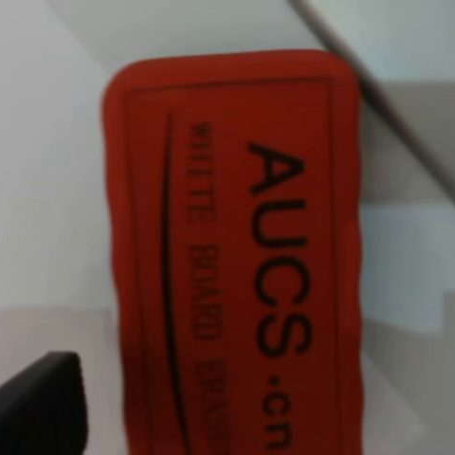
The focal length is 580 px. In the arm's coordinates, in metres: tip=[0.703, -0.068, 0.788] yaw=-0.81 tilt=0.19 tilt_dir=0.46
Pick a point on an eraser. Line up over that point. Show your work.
Eraser: at (236, 245)
Where the gripper would land: (289, 337)
Error right in the image ≈ -0.013 m
Error up in the image ≈ 0.023 m
Image right, in the arm's axes = (cos(yaw), sin(yaw)) = (cos(-0.81), sin(-0.81)) = (0.689, -0.724)
Image up, in the arm's axes = (-sin(yaw), cos(yaw)) = (0.724, 0.689)
Move = error right * image right + error up * image up = -0.013 * (0.689, -0.724) + 0.023 * (0.724, 0.689) = (0.008, 0.025) m
New position = tip + move = (0.703, -0.068) + (0.008, 0.025) = (0.711, -0.043) m
Length of the move = sqrt(0.008^2 + 0.025^2) = 0.026 m
Lined up to begin with (within 0.02 m)? 0.026 >= 0.02, so no
